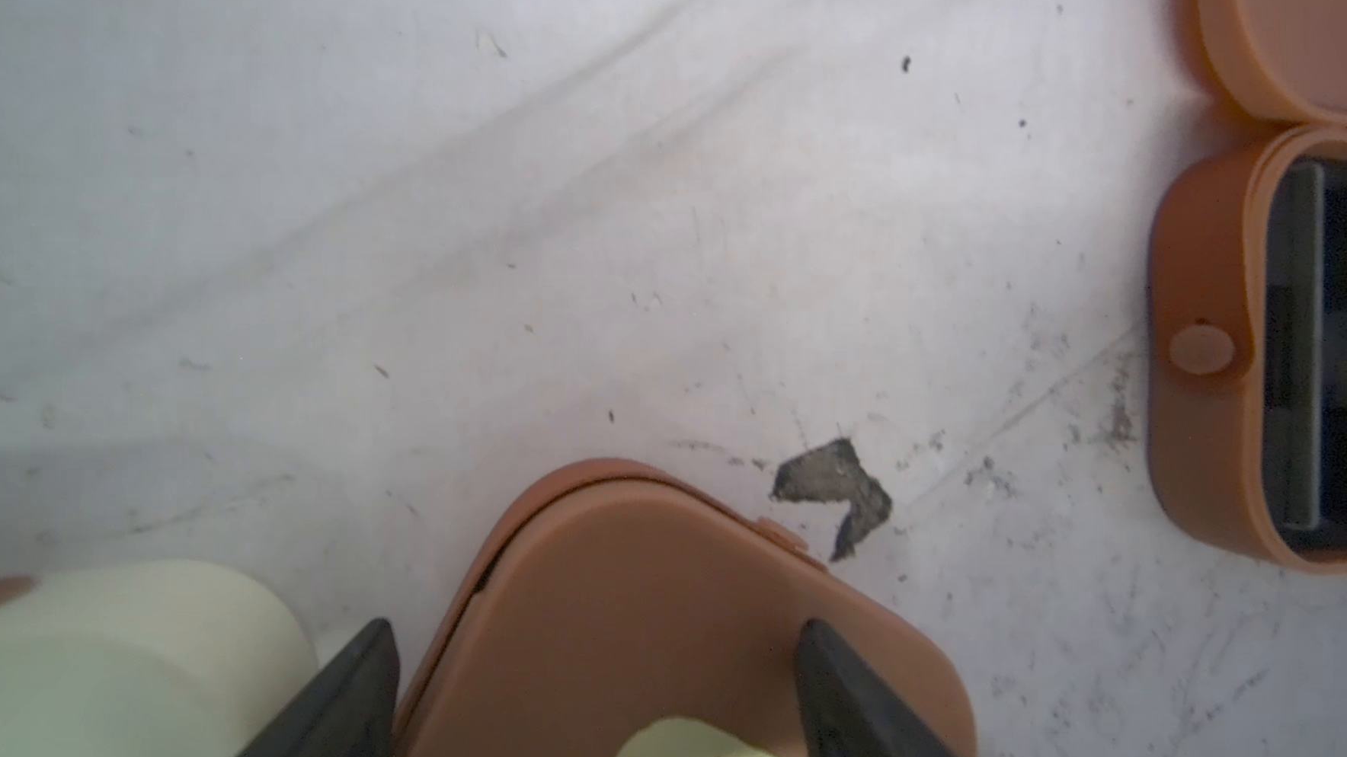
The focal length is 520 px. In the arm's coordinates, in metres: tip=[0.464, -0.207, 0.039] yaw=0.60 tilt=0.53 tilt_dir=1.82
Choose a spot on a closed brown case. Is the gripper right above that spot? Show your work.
Closed brown case: pixel (635, 543)
Going straight down, the gripper lands at: (605, 651)
Error right in the picture ≈ 0.004 m
Error up in the picture ≈ 0.020 m
Picture right, in the arm's axes = (cos(yaw), sin(yaw)) = (cos(0.60), sin(0.60)) = (0.825, 0.565)
Picture up, in the arm's axes = (-sin(yaw), cos(yaw)) = (-0.565, 0.825)
Move = error right · picture right + error up · picture up = 0.004 · (0.825, 0.565) + 0.020 · (-0.565, 0.825) = (-0.008, 0.019) m
Goal = tip + move = (0.464, -0.207) + (-0.008, 0.019) = (0.456, -0.188) m
Distance to move = √((-0.008)² + 0.019²) = 0.021 m
Lined up (within 0.02 m)? 0.021 ≥ 0.02, so no
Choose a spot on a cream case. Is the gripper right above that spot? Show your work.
Cream case: pixel (83, 660)
Going straight down, the gripper lands at: (605, 651)
Error right in the picture ≈ -0.079 m
Error up in the picture ≈ 0.009 m
Picture right, in the arm's axes = (cos(yaw), sin(yaw)) = (cos(0.60), sin(0.60)) = (0.825, 0.565)
Picture up, in the arm's axes = (-sin(yaw), cos(yaw)) = (-0.565, 0.825)
Move = error right · picture right + error up · picture up = -0.079 · (0.825, 0.565) + 0.009 · (-0.565, 0.825) = (-0.070, -0.037) m
Goal = tip + move = (0.464, -0.207) + (-0.070, -0.037) = (0.394, -0.244) m
Distance to move = √((-0.070)² + (-0.037)²) = 0.079 m
Lined up (within 0.02 m)? 0.079 ≥ 0.02, so no
